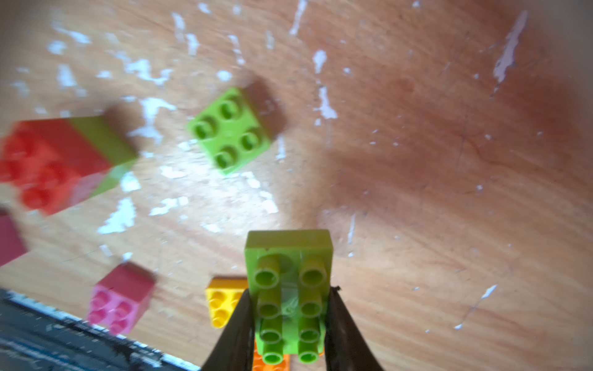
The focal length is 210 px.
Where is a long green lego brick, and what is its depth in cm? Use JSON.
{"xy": [289, 289], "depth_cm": 8.3}
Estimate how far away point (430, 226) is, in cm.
13.0
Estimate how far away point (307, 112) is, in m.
0.115
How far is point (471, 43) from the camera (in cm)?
10.0
